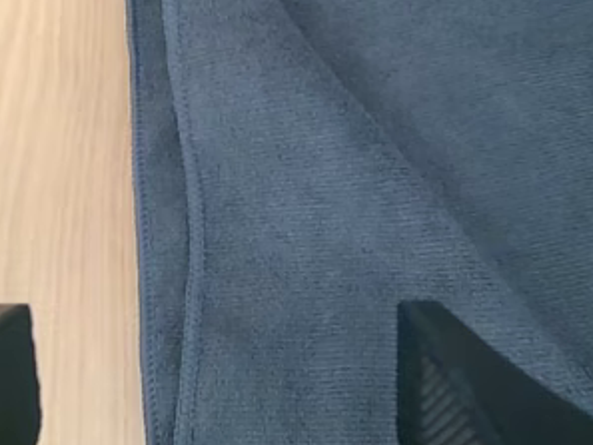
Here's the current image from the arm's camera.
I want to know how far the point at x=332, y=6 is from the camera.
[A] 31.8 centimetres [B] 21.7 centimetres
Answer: [A] 31.8 centimetres
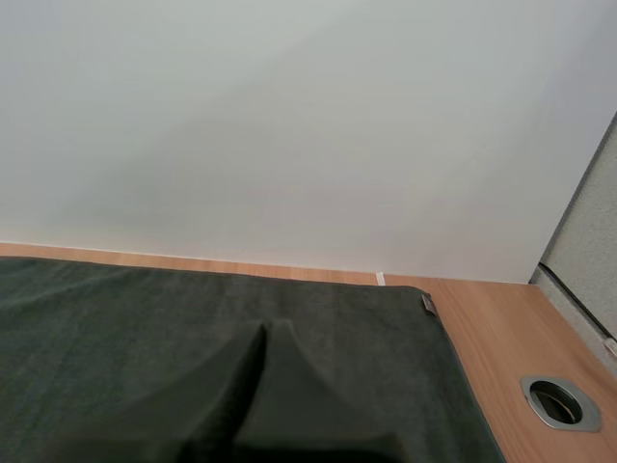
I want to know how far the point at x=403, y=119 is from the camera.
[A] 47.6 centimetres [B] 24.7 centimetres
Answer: [A] 47.6 centimetres
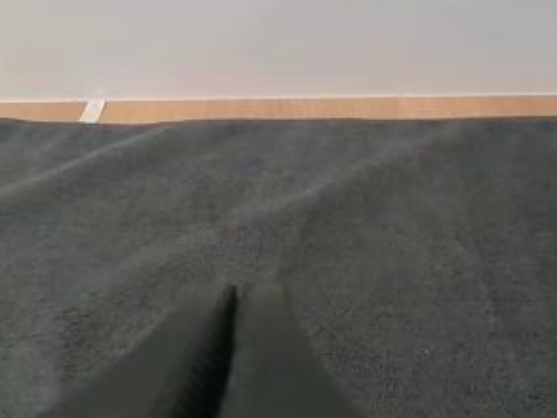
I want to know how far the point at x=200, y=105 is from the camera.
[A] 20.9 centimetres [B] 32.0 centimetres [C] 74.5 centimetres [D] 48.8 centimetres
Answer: [D] 48.8 centimetres
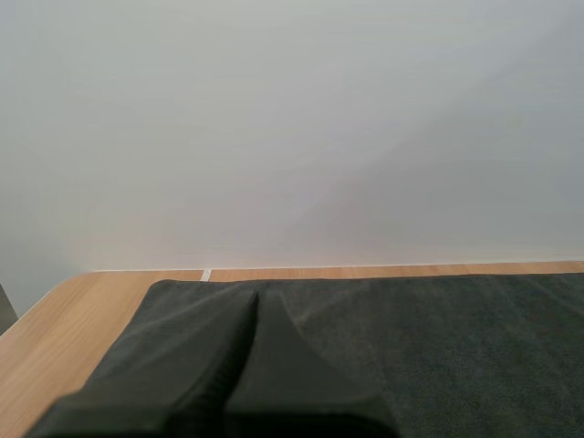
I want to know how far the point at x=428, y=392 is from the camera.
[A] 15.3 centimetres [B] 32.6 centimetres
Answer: [B] 32.6 centimetres
